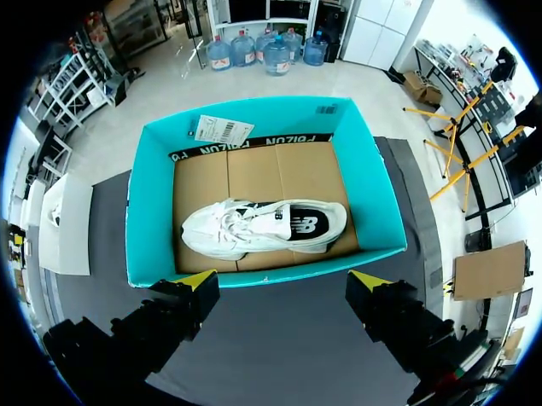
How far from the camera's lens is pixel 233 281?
0.200 metres

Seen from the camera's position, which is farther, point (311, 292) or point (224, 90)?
point (224, 90)

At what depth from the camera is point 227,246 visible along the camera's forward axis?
0.270 metres

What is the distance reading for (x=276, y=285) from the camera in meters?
0.323

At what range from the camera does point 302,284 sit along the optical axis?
323 millimetres

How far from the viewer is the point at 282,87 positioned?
5.123ft

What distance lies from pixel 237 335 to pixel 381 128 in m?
1.893

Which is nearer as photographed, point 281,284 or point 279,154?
point 281,284

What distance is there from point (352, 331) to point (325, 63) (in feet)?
8.711

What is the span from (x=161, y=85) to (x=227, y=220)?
255.6 centimetres

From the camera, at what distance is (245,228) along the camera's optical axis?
0.265 m

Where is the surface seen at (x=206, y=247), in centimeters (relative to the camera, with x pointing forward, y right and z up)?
(28.3, -11.1, -7.5)

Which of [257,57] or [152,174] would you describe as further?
[257,57]

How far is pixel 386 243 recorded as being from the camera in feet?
0.786

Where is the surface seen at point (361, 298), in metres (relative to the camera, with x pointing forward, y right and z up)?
(0.082, 0.051, -0.054)

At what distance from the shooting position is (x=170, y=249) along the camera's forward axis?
0.322 m

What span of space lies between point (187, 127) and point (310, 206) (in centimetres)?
27.5
